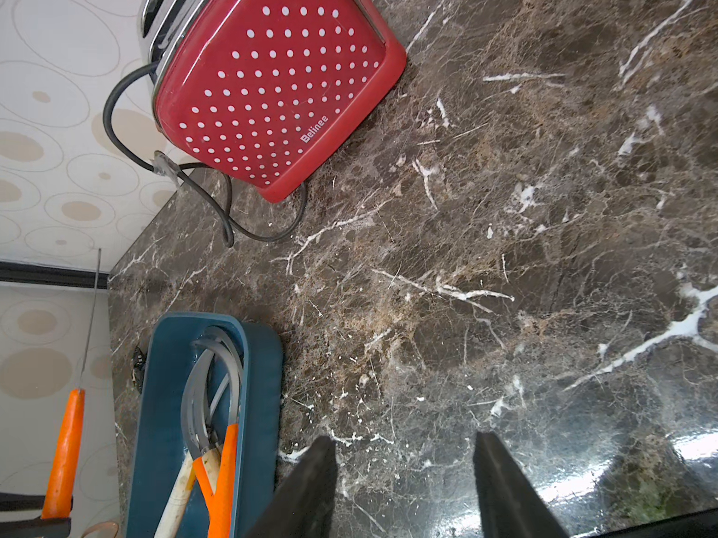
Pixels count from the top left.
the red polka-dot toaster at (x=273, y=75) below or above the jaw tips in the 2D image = above
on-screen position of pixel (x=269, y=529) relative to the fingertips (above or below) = below
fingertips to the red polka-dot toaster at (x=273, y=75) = 362 mm
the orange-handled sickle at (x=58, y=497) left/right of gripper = left
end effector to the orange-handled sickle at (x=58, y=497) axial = 104 mm
